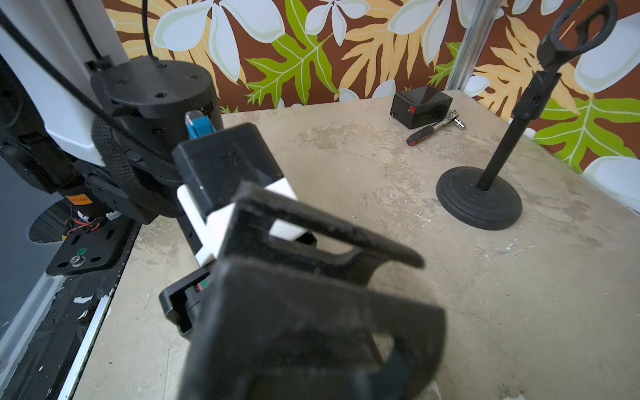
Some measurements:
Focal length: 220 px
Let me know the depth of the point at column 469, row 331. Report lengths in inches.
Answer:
I'd estimate 9.0 in.
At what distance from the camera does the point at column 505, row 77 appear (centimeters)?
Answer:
Somewhere near 52.6 cm.
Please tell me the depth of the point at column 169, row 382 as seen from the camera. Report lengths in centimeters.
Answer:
It's 20.4 cm away.
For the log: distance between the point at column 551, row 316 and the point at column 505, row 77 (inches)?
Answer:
The distance is about 20.4 in.
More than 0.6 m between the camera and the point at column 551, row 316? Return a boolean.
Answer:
false
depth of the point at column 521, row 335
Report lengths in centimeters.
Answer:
Around 22.6 cm.
